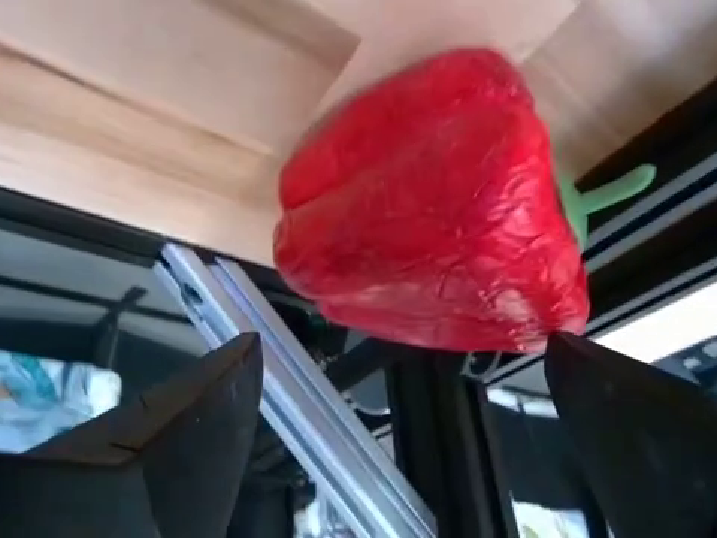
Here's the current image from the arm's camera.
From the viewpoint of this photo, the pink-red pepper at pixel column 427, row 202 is 4.1 inches away.
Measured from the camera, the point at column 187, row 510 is 2.8 inches away.
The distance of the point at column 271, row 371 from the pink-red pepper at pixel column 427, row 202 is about 3.8 inches.
